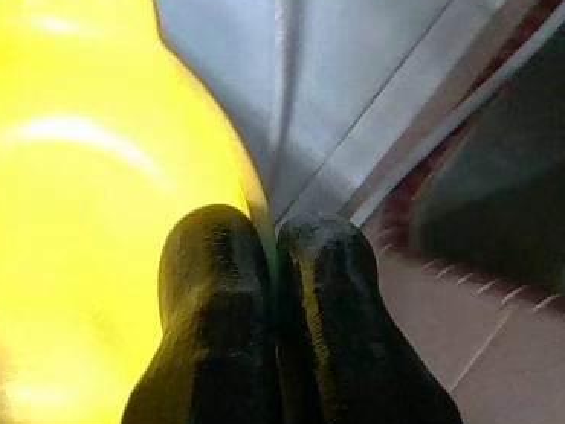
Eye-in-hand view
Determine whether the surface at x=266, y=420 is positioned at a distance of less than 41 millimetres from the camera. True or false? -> False
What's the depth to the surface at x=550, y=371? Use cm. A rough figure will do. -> Roughly 21 centimetres
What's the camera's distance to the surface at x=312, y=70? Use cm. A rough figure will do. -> Roughly 52 centimetres
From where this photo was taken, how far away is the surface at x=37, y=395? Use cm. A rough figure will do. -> Roughly 13 centimetres
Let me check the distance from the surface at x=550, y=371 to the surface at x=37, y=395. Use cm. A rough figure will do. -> Roughly 16 centimetres
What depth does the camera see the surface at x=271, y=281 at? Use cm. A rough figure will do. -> Roughly 9 centimetres
